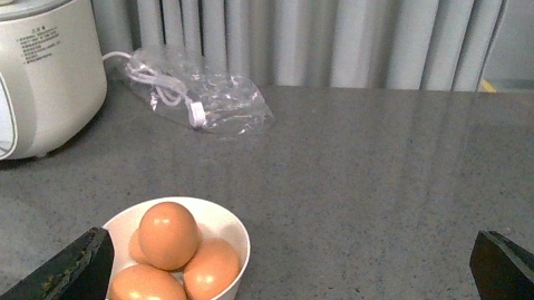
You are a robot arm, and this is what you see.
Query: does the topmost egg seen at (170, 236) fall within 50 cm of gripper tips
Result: Yes.
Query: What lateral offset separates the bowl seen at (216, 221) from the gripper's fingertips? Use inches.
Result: It comes to 1.4 in to the left.
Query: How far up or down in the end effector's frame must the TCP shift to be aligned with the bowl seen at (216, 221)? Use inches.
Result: The up/down offset of the bowl seen at (216, 221) from the tool axis, in the tool frame, is 6.8 in down.
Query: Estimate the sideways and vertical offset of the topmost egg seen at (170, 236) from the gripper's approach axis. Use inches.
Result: Go 2.6 in to the left and 6.0 in down.
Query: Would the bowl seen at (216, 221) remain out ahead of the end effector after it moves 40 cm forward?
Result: No.
